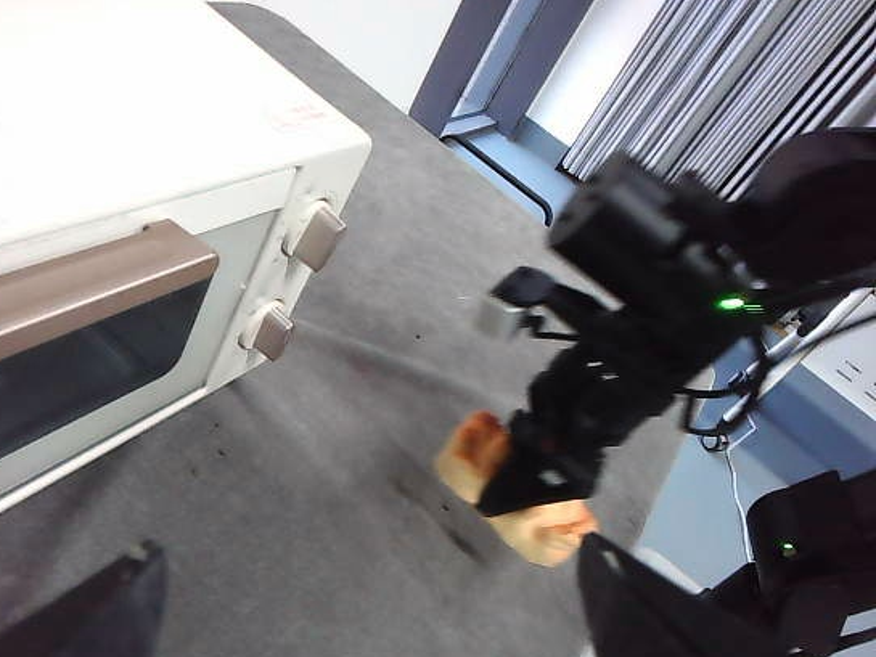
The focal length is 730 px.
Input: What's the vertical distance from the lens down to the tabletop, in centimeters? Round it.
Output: 36
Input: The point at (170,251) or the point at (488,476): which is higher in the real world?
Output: point at (170,251)
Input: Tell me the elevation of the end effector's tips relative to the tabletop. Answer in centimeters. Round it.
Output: 27
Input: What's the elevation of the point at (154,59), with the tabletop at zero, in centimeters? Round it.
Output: 21
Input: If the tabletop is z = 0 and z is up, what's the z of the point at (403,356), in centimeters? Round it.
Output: 0
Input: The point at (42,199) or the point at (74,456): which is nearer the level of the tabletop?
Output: point at (74,456)
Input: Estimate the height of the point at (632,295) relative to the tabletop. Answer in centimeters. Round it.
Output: 21
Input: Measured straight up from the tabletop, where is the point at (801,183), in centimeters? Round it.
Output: 30
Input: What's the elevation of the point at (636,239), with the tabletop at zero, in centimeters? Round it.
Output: 24
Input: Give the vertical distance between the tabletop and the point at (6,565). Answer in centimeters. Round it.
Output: 0
